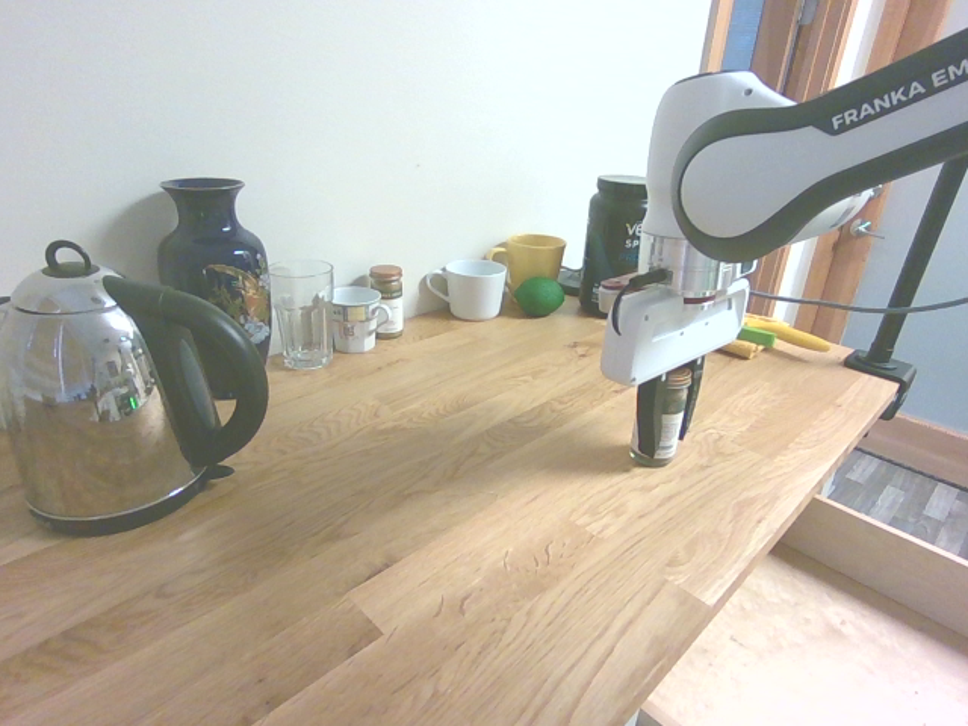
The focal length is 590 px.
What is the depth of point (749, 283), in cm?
59.9
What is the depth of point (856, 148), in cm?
34.1
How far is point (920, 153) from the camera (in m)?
0.324
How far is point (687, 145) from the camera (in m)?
0.413
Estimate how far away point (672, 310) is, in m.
0.535
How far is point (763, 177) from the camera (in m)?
0.370
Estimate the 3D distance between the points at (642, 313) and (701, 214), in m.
0.121
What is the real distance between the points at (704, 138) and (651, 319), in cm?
16.5
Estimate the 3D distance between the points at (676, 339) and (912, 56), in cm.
28.0
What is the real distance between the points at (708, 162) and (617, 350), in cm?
18.1
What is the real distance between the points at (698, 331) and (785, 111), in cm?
24.7
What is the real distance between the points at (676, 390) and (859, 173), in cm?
31.8
